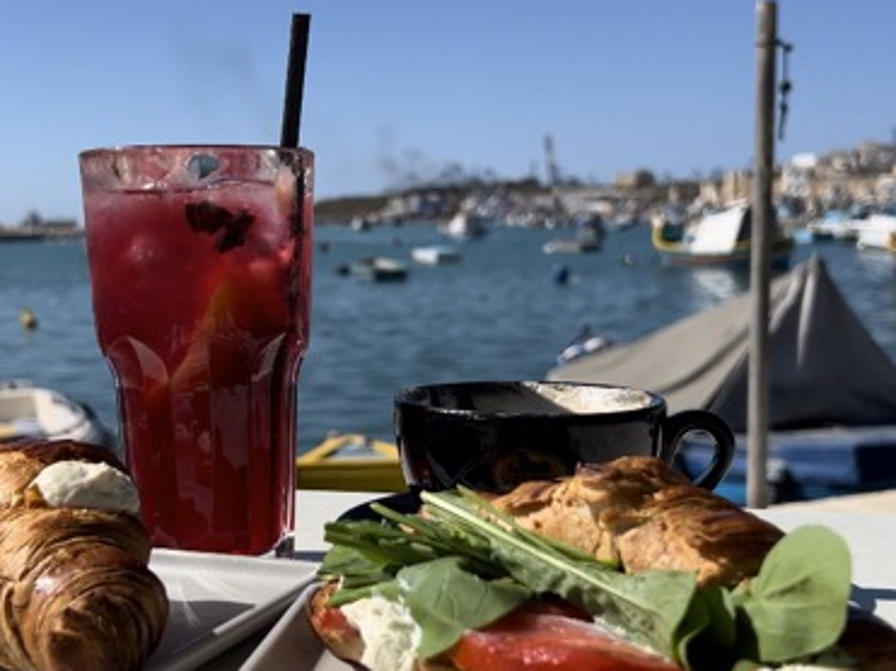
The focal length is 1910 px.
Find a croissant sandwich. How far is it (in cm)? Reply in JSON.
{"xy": [27, 561], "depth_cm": 59.1}
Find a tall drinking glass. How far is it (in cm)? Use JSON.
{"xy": [206, 329], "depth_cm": 75.5}
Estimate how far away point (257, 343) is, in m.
0.765
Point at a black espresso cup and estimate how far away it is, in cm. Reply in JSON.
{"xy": [539, 433], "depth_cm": 65.6}
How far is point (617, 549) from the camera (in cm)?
55.8
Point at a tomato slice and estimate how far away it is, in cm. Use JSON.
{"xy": [561, 655], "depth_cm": 52.9}
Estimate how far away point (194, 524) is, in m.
0.763
